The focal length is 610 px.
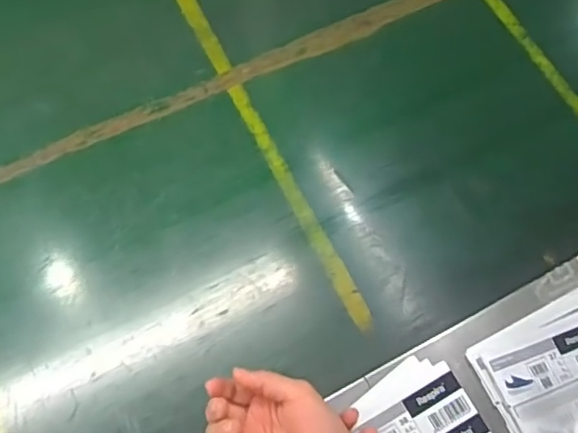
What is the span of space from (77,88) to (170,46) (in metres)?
0.12

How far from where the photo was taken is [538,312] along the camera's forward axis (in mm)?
570

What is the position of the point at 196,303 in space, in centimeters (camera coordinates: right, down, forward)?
(-9.1, 8.6, 60.8)

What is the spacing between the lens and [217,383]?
0.48 metres

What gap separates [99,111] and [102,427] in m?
0.35

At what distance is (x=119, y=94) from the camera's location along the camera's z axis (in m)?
0.73

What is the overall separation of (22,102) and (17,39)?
9.1 cm

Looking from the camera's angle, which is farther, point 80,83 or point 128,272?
point 80,83

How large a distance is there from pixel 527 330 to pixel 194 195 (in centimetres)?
36.0

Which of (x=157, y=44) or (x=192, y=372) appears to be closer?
(x=192, y=372)

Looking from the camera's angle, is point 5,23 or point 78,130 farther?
point 5,23

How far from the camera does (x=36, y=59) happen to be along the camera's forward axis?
2.446ft

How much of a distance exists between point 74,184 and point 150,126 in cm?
10.1

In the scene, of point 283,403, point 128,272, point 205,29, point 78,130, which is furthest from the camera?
point 205,29

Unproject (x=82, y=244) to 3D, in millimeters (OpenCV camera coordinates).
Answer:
(-207, 29, 635)

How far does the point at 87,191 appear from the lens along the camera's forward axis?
660 millimetres

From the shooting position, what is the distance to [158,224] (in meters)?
0.64

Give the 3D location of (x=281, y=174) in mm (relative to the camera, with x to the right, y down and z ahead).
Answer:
(-7, -44, 666)

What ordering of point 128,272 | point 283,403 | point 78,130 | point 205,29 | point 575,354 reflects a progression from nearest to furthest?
1. point 283,403
2. point 575,354
3. point 128,272
4. point 78,130
5. point 205,29

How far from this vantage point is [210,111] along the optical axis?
0.70m

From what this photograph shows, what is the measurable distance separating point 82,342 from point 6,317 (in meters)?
0.08

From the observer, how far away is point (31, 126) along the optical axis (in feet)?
2.31

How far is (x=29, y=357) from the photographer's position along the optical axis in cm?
59.0
